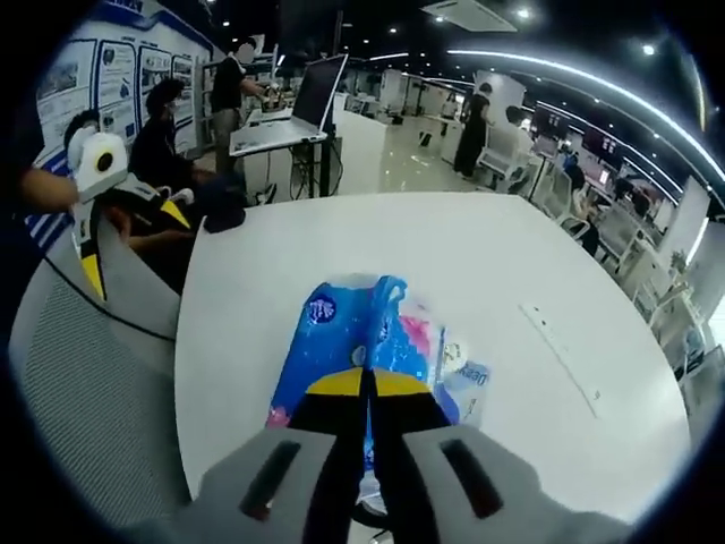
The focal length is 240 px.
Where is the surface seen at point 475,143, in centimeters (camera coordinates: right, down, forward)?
(152.9, -174.2, 281.9)

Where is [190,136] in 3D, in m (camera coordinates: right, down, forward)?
(-2.791, -2.054, 2.590)

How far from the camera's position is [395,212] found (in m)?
0.579

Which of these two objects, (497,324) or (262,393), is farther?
(497,324)

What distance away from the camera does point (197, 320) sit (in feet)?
0.928

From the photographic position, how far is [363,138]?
1821mm

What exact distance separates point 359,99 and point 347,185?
4.295 m

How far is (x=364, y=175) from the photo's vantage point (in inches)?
80.63

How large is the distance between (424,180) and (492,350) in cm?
292.3

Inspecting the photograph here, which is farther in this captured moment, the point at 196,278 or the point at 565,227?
the point at 565,227

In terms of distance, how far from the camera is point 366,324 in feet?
0.420

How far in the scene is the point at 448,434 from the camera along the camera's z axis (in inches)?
2.26

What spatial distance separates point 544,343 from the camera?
0.320m

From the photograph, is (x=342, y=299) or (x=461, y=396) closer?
(x=342, y=299)

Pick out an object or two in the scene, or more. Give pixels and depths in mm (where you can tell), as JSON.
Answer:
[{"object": "laptop", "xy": [315, 93], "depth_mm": 574}, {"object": "thin strip", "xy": [561, 354], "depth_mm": 302}, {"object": "grey mesh chair", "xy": [79, 385]}, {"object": "blue tissue pack", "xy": [329, 350], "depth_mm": 129}]

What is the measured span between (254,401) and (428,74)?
6.403 metres

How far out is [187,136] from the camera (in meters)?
2.511

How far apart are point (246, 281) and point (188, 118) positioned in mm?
4233
